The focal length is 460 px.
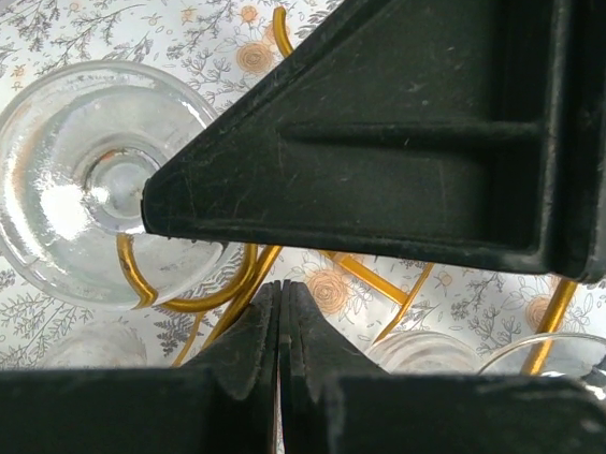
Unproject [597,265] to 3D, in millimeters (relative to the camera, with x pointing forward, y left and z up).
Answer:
(68, -43, -6)

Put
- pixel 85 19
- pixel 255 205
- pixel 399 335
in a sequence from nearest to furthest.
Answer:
1. pixel 255 205
2. pixel 399 335
3. pixel 85 19

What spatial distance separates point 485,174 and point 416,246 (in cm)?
2.0

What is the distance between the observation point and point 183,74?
0.497 meters

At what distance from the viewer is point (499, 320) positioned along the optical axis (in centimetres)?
45.9

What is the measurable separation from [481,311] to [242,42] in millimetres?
381

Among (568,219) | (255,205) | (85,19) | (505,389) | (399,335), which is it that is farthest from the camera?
(85,19)

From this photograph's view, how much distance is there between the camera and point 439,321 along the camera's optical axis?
0.455m

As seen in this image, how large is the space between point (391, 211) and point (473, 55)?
34 millimetres

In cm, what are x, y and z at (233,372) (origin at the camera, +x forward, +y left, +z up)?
(7.4, 1.1, -2.4)

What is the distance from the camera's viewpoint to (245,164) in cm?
9.6

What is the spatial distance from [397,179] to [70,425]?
7.4cm

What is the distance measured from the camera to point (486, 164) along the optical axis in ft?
0.293

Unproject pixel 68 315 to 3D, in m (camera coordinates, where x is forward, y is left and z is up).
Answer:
(0.431, 0.223, -0.084)

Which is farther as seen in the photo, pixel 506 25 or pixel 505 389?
pixel 506 25

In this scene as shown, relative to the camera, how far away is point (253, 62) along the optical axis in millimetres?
505

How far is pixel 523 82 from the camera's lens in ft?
0.268

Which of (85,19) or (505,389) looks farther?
(85,19)

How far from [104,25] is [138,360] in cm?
36.2

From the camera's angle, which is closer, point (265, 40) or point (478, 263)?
point (478, 263)

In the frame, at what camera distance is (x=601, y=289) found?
1.555 ft

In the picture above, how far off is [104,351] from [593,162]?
0.442 metres

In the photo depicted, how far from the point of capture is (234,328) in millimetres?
98
